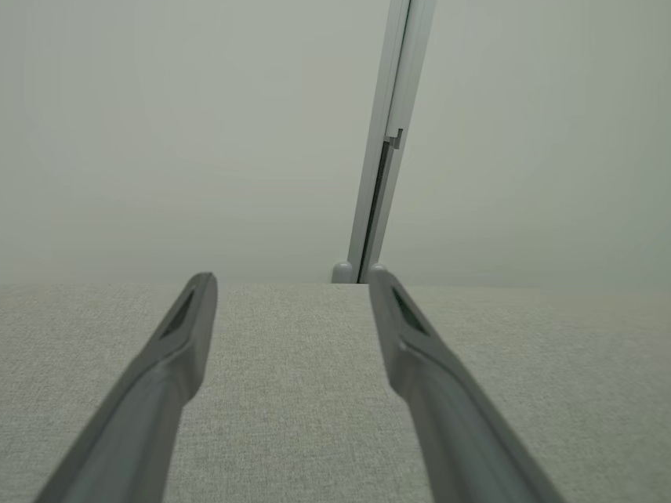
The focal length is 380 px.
**Please compute the straight-line distance between the spot at pixel <85, 52> and the spot at pixel <62, 103>. Give it in cm.**
8.5 cm

**Please compute the straight-line distance between the spot at pixel <41, 178> and the spot at pixel <654, 248>. Give it in cm.**
124.5 cm

**Please compute the straight-line distance between the spot at pixel <505, 392> and the spot at pixel <351, 272>. Give it in cm.**
49.2 cm

**What distance separates the spot at pixel <351, 272> from the camera (cm)?**
77.0 cm

**Compute the depth of the spot at pixel <62, 103> in camera coordinates. Give it in cm.**
54.5 cm

